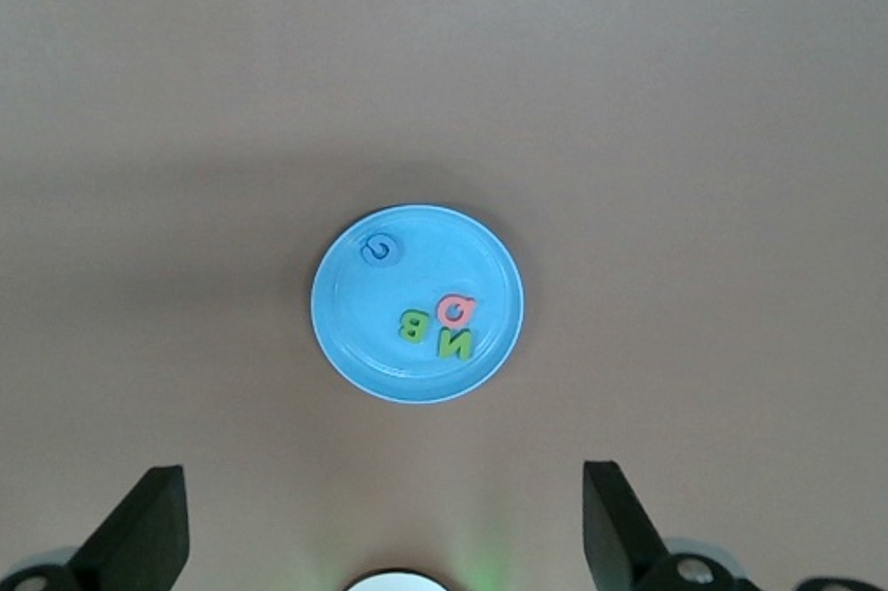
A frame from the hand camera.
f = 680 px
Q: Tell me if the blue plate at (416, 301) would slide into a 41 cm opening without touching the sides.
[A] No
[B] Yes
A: B
